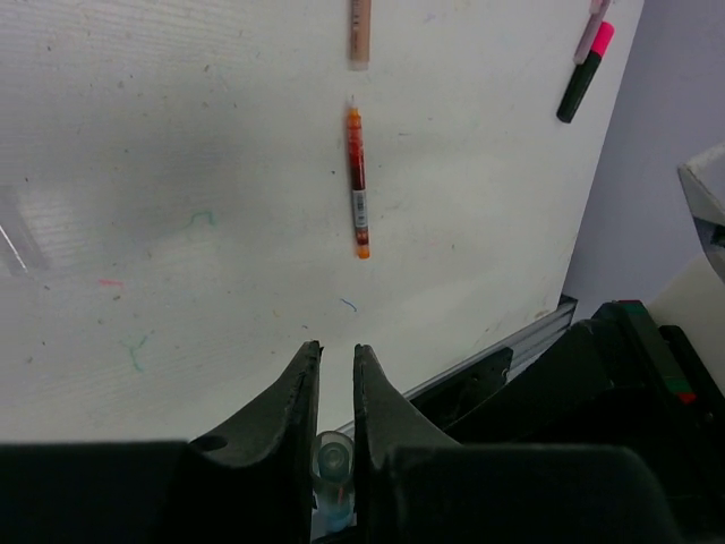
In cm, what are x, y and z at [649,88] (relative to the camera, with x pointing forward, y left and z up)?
(58.6, -37.6, 25.1)

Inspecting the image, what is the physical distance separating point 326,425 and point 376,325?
10.5 cm

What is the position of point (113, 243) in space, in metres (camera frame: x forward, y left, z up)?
(0.233, 0.136, 0.017)

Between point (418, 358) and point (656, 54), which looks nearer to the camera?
point (418, 358)

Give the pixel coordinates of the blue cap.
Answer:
(331, 459)

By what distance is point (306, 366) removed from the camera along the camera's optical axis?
118 mm

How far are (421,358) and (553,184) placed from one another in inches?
10.74

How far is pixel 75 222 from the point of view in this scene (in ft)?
0.714

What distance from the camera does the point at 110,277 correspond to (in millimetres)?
238

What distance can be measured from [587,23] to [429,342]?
14.99 inches

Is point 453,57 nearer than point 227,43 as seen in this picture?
No

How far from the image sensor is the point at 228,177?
0.860 feet

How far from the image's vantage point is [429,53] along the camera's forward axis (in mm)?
333

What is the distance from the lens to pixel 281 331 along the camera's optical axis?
334mm

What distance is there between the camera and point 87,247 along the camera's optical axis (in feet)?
0.738

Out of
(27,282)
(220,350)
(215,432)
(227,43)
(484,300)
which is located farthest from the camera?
(484,300)

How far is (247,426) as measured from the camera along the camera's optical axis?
82 mm

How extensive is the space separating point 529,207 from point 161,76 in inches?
16.79
